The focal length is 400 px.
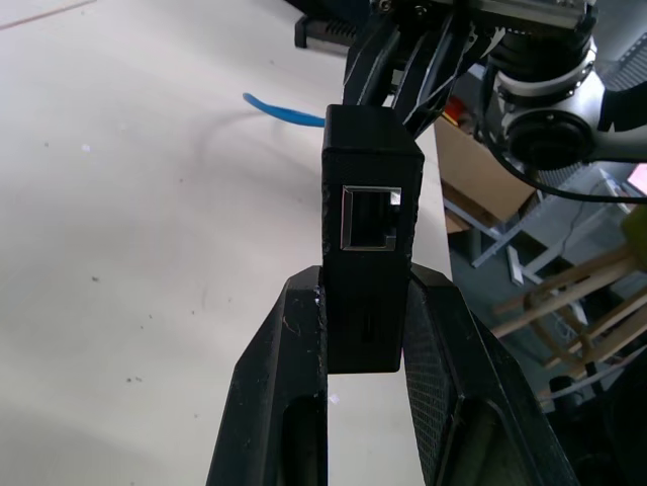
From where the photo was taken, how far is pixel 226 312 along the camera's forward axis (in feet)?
0.696

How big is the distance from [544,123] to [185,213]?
26.4 centimetres

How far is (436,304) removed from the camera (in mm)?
76

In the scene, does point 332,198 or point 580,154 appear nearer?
point 332,198

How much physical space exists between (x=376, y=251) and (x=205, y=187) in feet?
0.667

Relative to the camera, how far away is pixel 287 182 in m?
0.313

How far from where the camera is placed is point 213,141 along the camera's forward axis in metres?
0.303

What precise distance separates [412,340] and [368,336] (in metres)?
0.012

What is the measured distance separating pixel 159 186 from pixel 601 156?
320 mm

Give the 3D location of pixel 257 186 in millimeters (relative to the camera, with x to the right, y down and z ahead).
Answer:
(-48, -42, 292)

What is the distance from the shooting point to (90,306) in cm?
17.9

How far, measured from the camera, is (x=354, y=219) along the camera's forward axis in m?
0.086

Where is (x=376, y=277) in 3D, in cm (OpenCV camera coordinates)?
(1.2, 0.7, 8.9)

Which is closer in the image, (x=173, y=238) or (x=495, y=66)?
(x=173, y=238)

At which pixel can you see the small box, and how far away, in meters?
[366, 272], 0.089 meters

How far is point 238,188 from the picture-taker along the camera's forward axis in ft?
0.921

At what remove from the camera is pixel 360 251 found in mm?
88

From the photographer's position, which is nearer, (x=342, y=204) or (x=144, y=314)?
(x=342, y=204)
